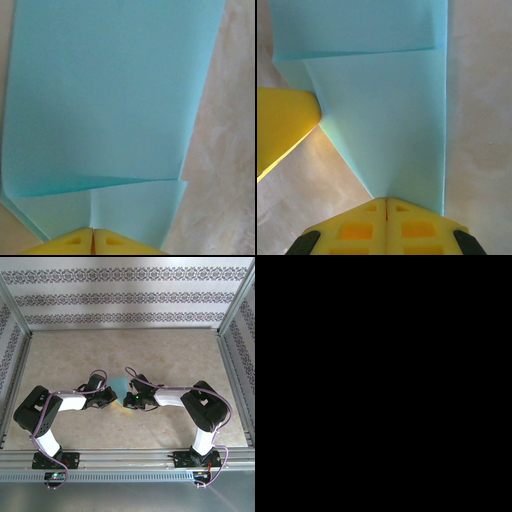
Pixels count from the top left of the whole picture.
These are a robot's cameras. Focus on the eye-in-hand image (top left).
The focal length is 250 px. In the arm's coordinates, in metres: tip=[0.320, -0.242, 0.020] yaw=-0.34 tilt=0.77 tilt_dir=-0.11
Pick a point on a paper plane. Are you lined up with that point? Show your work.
Paper plane: pixel (109, 90)
Going straight down, the gripper lands at: (84, 234)
Gap right in the picture ≈ 0.011 m
Gap up in the picture ≈ 0.055 m
Picture right, in the arm's axes = (cos(yaw), sin(yaw)) = (cos(-0.34), sin(-0.34)) = (0.943, -0.333)
Picture up, in the arm's axes = (-sin(yaw), cos(yaw)) = (0.333, 0.943)
Move = gap right × picture right + gap up × picture up = 0.011 × (0.943, -0.333) + 0.055 × (0.333, 0.943) = (0.029, 0.048) m
New position = tip + move = (0.320, -0.242) + (0.029, 0.048) = (0.349, -0.194) m
Distance to move = √(0.029² + 0.048²) = 0.056 m
Lined up (within 0.02 m)? 0.056 ≥ 0.02, so no
